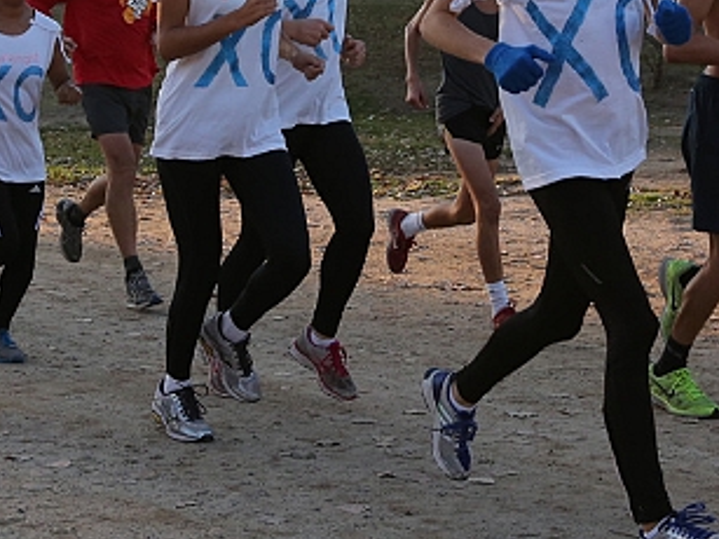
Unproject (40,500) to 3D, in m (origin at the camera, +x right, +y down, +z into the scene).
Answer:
(-1.01, 0.73, 5.69)

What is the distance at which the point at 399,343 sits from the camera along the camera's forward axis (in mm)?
8845

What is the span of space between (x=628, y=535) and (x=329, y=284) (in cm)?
237

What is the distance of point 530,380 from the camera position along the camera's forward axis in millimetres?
7814

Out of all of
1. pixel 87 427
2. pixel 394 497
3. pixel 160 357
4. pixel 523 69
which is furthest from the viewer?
pixel 160 357

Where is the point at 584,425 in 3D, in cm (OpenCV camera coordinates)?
(85, 59, 688)

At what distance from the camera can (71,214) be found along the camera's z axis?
1034cm

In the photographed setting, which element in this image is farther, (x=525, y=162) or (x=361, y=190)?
(x=361, y=190)

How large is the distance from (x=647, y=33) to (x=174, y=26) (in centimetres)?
176

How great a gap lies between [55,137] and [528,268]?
15.8 m

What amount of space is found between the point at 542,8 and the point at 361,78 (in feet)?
94.4

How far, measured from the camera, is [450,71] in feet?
28.1

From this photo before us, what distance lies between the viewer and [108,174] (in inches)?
392

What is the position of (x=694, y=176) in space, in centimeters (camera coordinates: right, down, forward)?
(130, -36, 701)

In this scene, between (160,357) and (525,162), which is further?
(160,357)

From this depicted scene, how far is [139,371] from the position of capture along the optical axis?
8.03 meters

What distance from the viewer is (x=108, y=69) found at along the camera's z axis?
992 centimetres

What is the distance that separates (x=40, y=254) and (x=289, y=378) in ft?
16.7

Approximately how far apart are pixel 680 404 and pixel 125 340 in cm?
301

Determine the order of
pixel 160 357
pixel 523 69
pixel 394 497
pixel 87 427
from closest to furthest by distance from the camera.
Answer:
pixel 523 69 < pixel 394 497 < pixel 87 427 < pixel 160 357

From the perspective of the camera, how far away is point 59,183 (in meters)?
19.3

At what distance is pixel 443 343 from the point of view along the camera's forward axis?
29.0 ft
